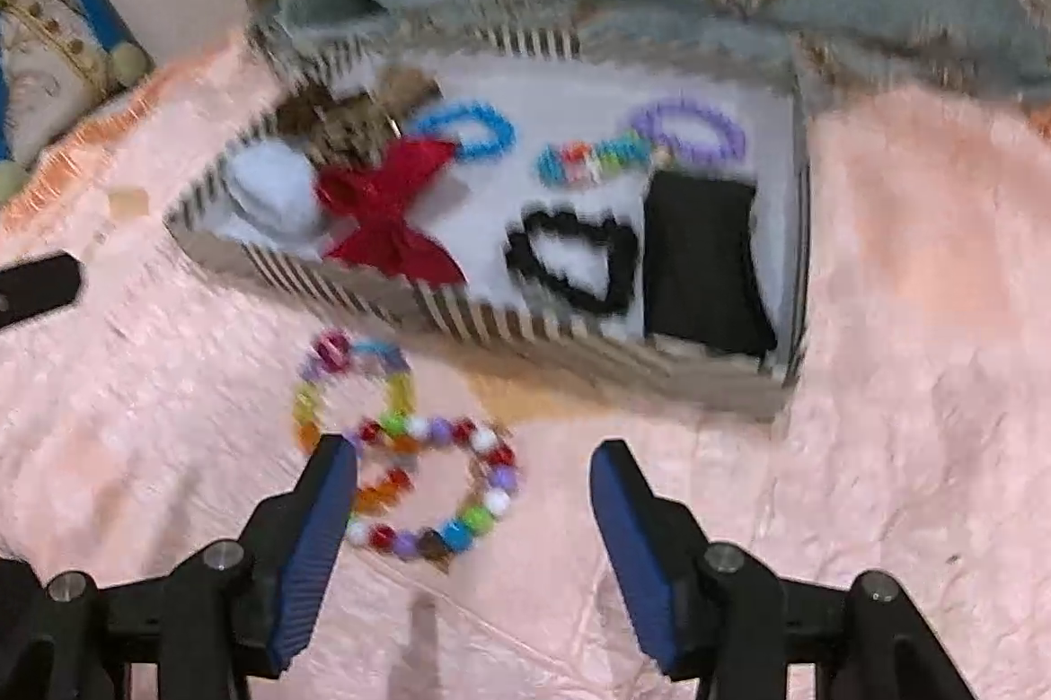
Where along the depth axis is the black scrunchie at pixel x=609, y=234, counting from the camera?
9.7 inches
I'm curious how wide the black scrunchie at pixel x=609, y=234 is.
2.4 inches
